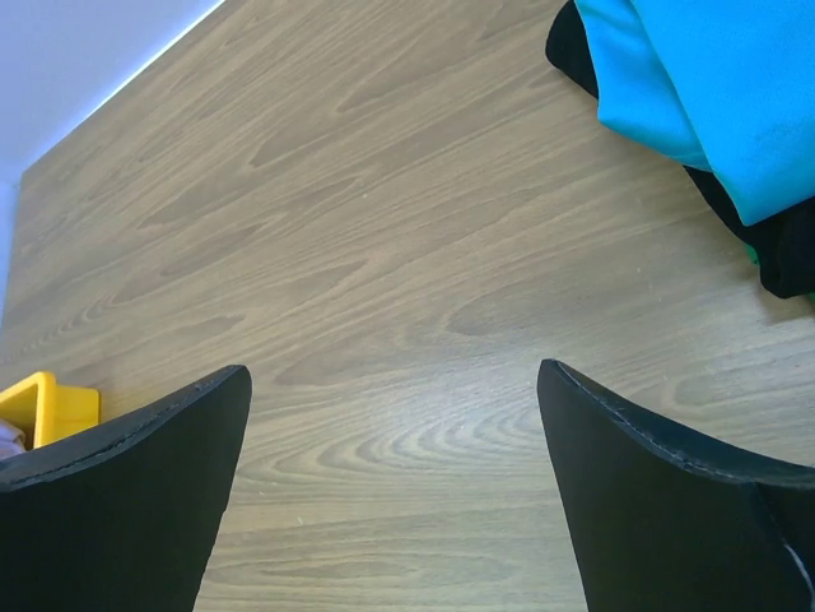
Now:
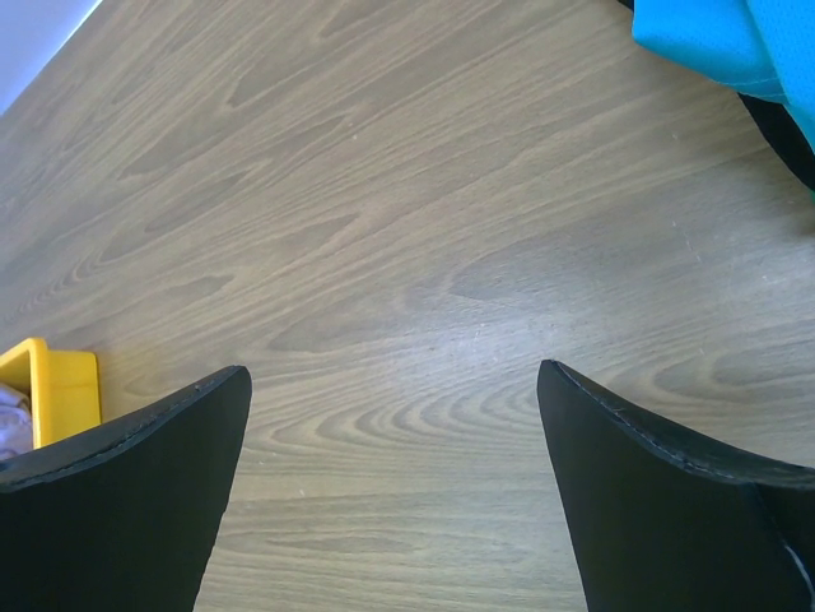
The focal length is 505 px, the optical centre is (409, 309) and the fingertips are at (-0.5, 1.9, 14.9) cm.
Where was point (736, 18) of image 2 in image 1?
[672, 107]
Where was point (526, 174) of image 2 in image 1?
[515, 228]
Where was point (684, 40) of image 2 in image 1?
[637, 123]
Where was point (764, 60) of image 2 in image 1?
[694, 139]
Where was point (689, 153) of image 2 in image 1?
[649, 213]
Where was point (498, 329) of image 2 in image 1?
[490, 361]
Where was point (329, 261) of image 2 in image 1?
[337, 302]
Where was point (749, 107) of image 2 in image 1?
[692, 177]
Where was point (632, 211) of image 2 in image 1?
[604, 259]
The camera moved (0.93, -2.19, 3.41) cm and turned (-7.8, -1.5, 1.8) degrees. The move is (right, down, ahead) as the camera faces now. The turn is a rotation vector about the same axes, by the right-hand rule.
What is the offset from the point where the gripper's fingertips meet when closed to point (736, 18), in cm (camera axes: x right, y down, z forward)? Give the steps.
Match in image 1: (672, 107)
Lens distortion: small
With the camera's turn undone = (672, 107) rotated by (7.8, 1.5, -1.8) degrees = (700, 9)
Shift in x = 700 − 736 = -36 px
Pixels from centre = 700 − 409 = 291 px
Depth = (focal length × move right − pixels from centre × move ahead) / shift = (505 × 0.93 − 291 × 3.41) / (-36) = (469.65 − 992.31) / (-36) = -522.66 / (-36) = 14.5 cm
Right of the camera ≈ 9.5 cm
Down from the camera ≈ -8.5 cm
Offset = (right, down, depth) − fingertips = (9.5, -8.5, 14.5) − (-0.5, 1.9, 14.9) = (10.0, -10.4, -0.4) cm
Would closing now pinch that exact spot? no
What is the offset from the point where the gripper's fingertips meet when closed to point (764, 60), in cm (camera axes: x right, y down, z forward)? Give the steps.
Match in image 1: (694, 139)
Lens distortion: small
With the camera's turn undone = (694, 139) rotated by (7.8, 1.5, -1.8) degrees = (723, 45)
Shift in x = 723 − 764 = -41 px
Pixels from centre = 723 − 409 = 314 px
Depth = (focal length × move right − pixels from centre × move ahead) / shift = (505 × 0.93 − 314 × 3.41) / (-41) = (469.65 − 1070.74) / (-41) = -601.09 / (-41) = 14.7 cm
Right of the camera ≈ 10.5 cm
Down from the camera ≈ -7.3 cm
Offset = (right, down, depth) − fingertips = (10.5, -7.3, 14.7) − (-0.5, 1.9, 14.9) = (11.0, -9.2, -0.2) cm
Would closing now pinch that exact spot? no
